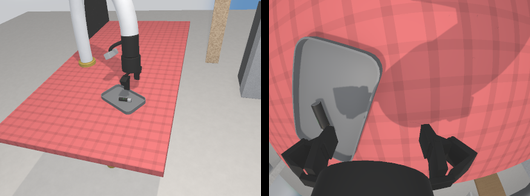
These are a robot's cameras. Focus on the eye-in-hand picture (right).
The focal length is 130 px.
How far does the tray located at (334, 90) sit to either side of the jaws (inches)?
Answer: left: 2.0 in
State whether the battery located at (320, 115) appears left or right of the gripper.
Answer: left
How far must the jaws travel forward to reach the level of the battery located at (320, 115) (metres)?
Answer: about 0.026 m
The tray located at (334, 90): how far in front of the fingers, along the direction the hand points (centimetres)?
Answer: about 3.4 cm
